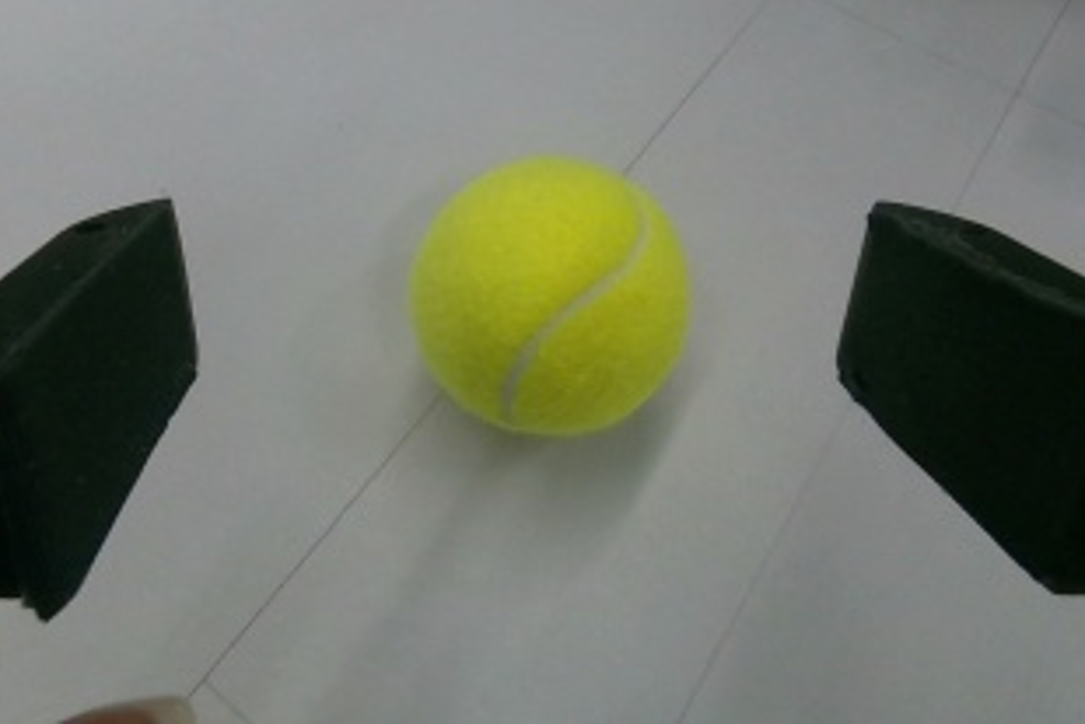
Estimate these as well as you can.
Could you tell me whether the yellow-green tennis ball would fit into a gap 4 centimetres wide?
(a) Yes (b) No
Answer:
(b) No
